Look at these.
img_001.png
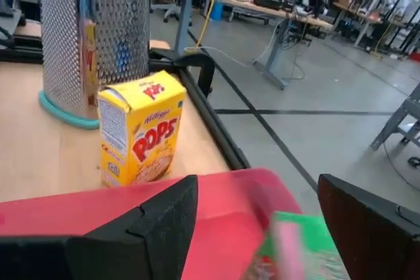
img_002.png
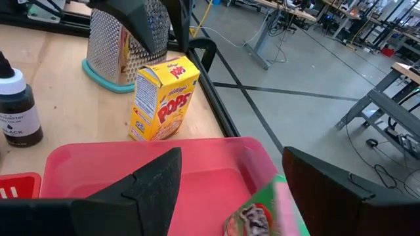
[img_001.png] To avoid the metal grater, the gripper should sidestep right.
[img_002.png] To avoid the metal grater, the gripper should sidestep right.
